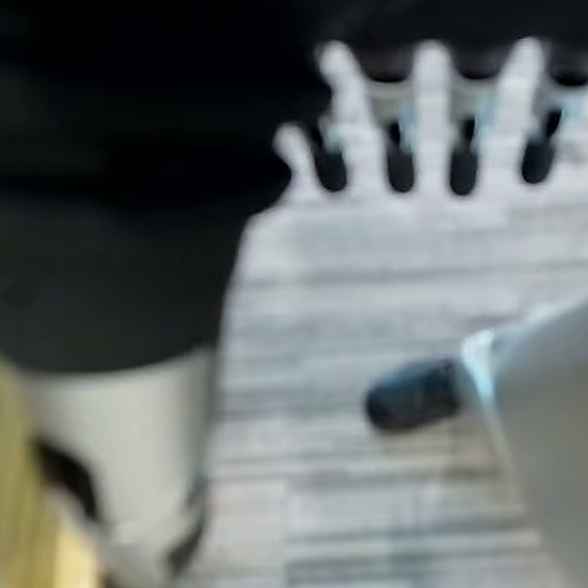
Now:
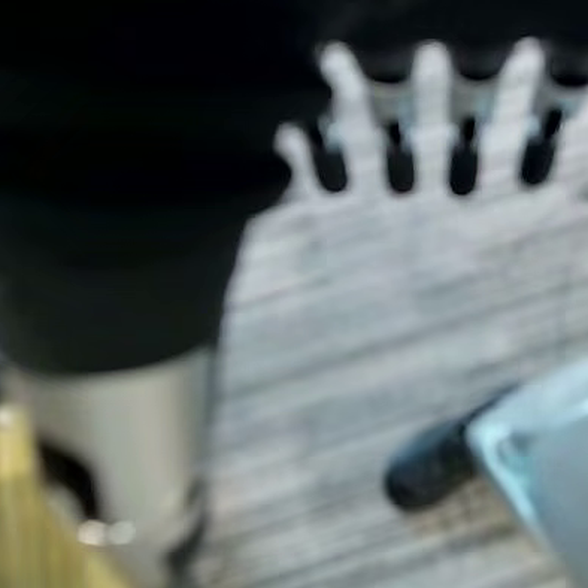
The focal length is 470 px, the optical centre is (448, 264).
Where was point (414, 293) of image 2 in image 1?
[439, 233]
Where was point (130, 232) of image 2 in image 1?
on the gripper
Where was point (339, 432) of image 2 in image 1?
[338, 343]
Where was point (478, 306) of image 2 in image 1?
[497, 260]
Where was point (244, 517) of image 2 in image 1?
[233, 398]
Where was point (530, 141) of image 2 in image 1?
on the gripper
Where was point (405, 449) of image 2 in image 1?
[395, 373]
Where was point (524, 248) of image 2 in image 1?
[557, 215]
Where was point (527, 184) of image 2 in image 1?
on the gripper
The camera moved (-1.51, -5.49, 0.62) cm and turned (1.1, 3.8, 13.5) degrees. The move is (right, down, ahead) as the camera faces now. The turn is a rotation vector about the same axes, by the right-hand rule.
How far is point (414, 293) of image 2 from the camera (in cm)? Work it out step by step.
Match in image 1: (439, 233)
Lens distortion: small
Without the rotation = (439, 233) rotated by (-1.1, -3.8, -13.5) degrees = (402, 248)
Parallax in y = 248 - 293 = -45 px
Pixels from centre = 248 - 264 = -16 px
Depth = (focal length · move down - pixels from centre · move ahead) / parallax = (470 · (-5.49) - (-16) · 0.62) / (-45) = (-2580.3 - (-9.92)) / (-45) = -2570.38 / (-45) = 57.1 cm
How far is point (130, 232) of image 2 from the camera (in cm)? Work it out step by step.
Match in image 1: it moves with the camera, so can't triangulate
Depth ≈ 6.6 cm
